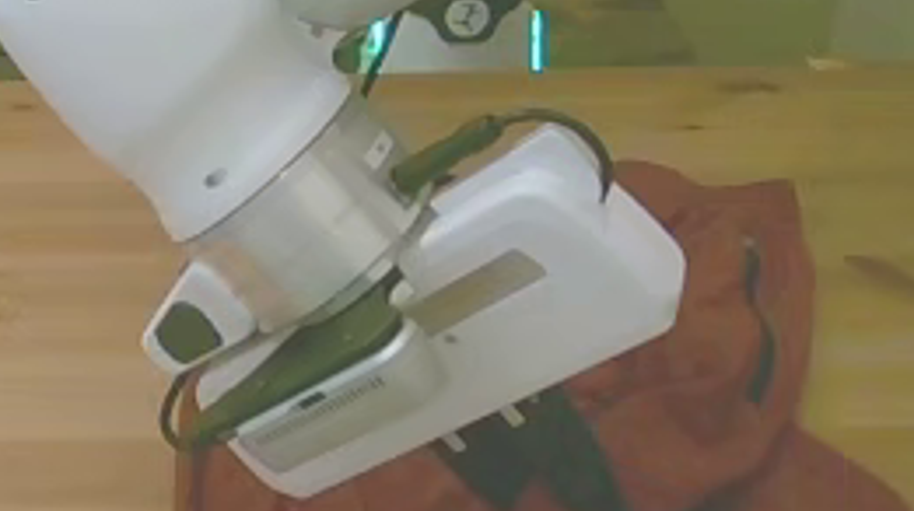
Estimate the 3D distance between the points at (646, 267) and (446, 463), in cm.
12.9
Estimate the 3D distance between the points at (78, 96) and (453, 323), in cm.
15.6
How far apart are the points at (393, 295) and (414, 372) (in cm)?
3.9
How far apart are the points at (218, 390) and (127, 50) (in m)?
0.161
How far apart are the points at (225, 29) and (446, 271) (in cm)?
11.5
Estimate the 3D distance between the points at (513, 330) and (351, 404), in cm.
8.0
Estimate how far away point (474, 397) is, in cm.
51.1
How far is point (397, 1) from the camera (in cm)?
50.5
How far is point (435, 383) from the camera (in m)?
0.515
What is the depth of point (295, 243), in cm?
47.5
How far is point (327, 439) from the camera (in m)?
0.552
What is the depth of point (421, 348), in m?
0.508
